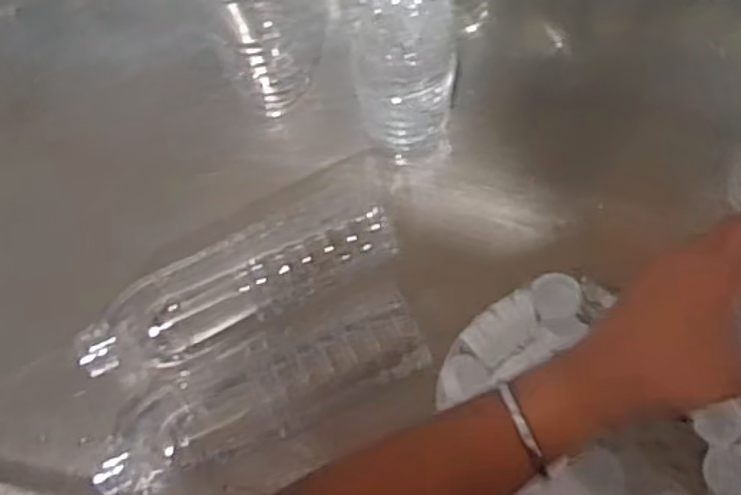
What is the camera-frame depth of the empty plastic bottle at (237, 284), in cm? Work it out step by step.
Edges: (79, 365), (385, 210)
True size across the view ~ 21.7 cm
Size in the image = sqrt((385 - 79)**2 + (365 - 210)**2) = 343 px
Focal length ~ 840 px
Distance from the camera = focal length * true size / size in the image = 840 * 21.7 / 343 = 53.1 cm
